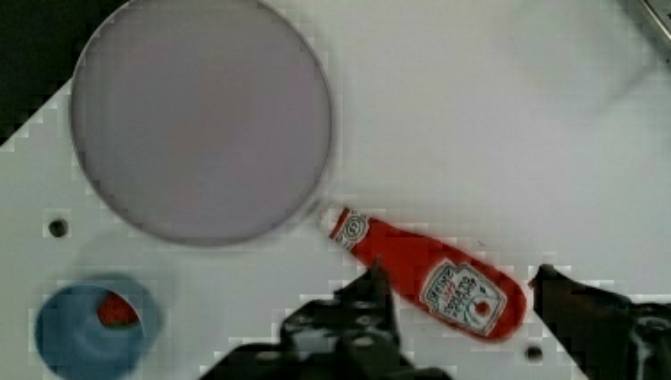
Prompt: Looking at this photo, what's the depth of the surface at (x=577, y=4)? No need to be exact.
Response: 548 mm

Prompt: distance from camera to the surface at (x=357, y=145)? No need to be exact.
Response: 549 mm

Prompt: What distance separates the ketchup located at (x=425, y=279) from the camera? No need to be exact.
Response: 509 mm

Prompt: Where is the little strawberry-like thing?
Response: It is inside the cup at the lower left.

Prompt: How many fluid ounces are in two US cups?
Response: Two US cups hold 16 US fluid ounces.

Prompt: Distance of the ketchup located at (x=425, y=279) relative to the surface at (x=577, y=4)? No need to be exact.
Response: 317 mm

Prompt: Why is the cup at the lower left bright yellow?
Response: It's actually blue, not yellow.

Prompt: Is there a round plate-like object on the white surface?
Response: Yes, a round greyish plate-like object is lying on it.

